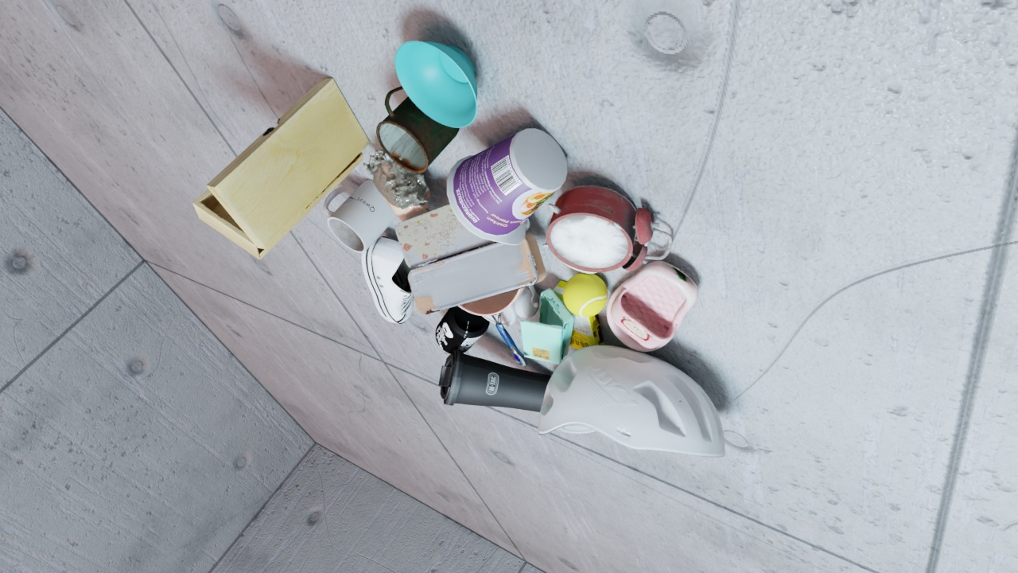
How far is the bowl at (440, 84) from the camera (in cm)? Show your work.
Opposite edges: (437, 42), (437, 122)
True size ≈ 9.7 cm
Size in the image = 122 - 42 = 80 px
Focal length ≈ 730 px
Depth = focal length × true size / size in the image = 730 × 9.7 / 80 = 88.5 cm
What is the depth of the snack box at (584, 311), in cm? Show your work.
Opposite edges: (579, 273), (579, 349)
True size ≈ 12.2 cm
Size in the image = 349 - 273 = 76 px
Depth = focal length × true size / size in the image = 730 × 12.2 / 76 = 117.2 cm
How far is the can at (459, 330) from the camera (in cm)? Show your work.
Opposite edges: (472, 314), (447, 352)
True size ≈ 8.9 cm
Size in the image = √((472 - 447)² + (352 - 314)²) = 45 px
Depth = focal length × true size / size in the image = 730 × 8.9 / 45 = 144.4 cm
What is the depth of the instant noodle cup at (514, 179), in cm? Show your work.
Opposite edges: (542, 130), (468, 230)
True size ≈ 15.8 cm
Size in the image = √((542 - 468)² + (230 - 130)²) = 124 px
Depth = focal length × true size / size in the image = 730 × 15.8 / 124 = 93.0 cm
